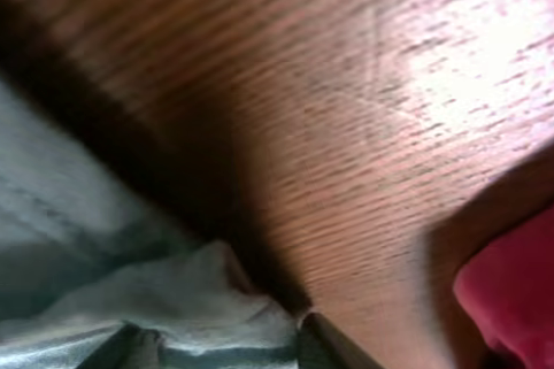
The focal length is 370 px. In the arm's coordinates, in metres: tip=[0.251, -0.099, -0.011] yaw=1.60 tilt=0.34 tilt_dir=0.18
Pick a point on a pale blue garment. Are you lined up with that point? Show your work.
Pale blue garment: pixel (22, 258)
Where the gripper would land: (226, 331)
Error right in the image ≈ -0.040 m
Error up in the image ≈ 0.030 m
Image right, in the arm's axes = (cos(yaw), sin(yaw)) = (cos(1.60), sin(1.60)) = (-0.029, 1.000)
Image up, in the arm's axes = (-sin(yaw), cos(yaw)) = (-1.000, -0.029)
Move = error right · image right + error up · image up = -0.040 · (-0.029, 1.000) + 0.030 · (-1.000, -0.029) = (-0.029, -0.041) m
New position = tip + move = (0.251, -0.099) + (-0.029, -0.041) = (0.222, -0.140) m
Distance to move = √((-0.029)² + (-0.041)²) = 0.050 m
Lined up (within 0.02 m)? 0.050 ≥ 0.02, so no
